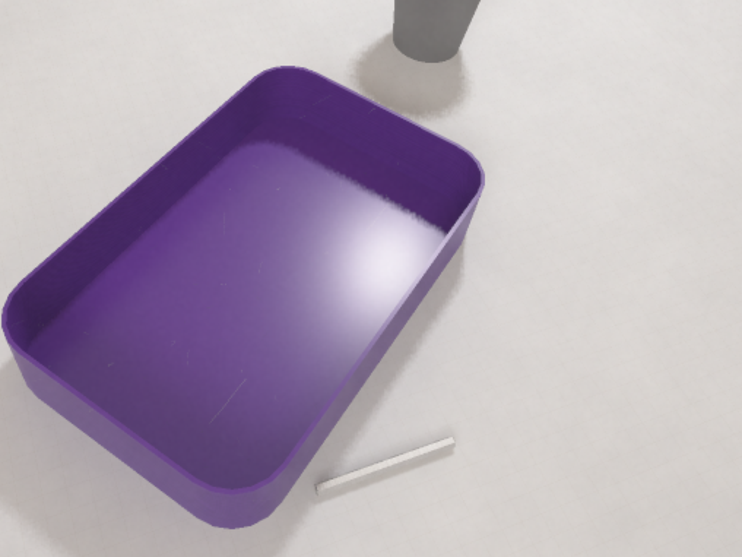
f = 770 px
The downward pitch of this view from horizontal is 55°.
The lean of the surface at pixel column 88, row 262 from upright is 0°.
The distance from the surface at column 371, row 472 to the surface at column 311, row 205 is 18.0 centimetres.
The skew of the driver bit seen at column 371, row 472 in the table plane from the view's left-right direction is 24°.
